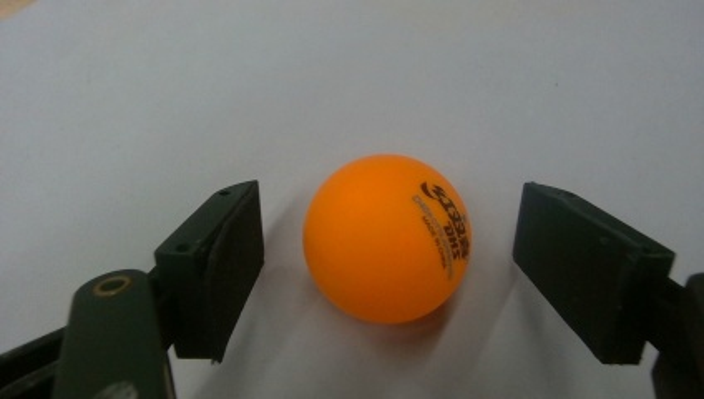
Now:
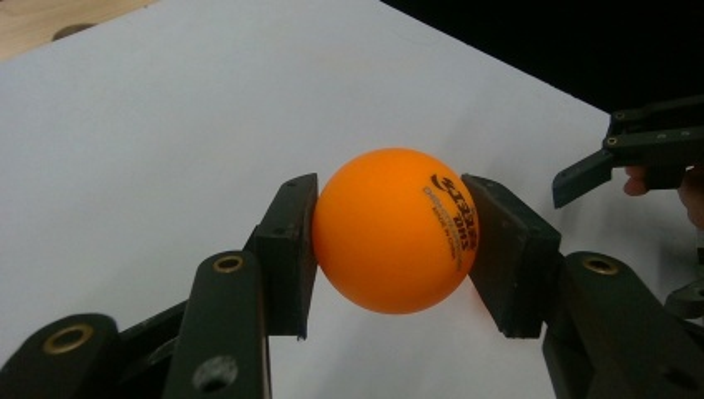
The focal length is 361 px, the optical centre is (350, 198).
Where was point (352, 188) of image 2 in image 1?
moved
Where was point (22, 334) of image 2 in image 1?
out of view
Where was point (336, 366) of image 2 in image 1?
out of view
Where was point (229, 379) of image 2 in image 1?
on the gripper
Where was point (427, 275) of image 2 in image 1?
moved
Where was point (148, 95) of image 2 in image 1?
[74, 151]
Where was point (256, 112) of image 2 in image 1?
[287, 153]
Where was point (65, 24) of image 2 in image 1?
out of view
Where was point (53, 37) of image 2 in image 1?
out of view
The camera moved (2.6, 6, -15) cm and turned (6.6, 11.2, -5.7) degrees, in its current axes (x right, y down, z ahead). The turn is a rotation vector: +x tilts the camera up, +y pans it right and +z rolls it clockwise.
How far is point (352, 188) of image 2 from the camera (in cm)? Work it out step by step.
In image 1: it moved, so can't triangulate
Depth ≈ 8.6 cm
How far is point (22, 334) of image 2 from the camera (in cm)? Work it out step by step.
In image 1: out of view, so can't triangulate
Depth ≈ 16.1 cm
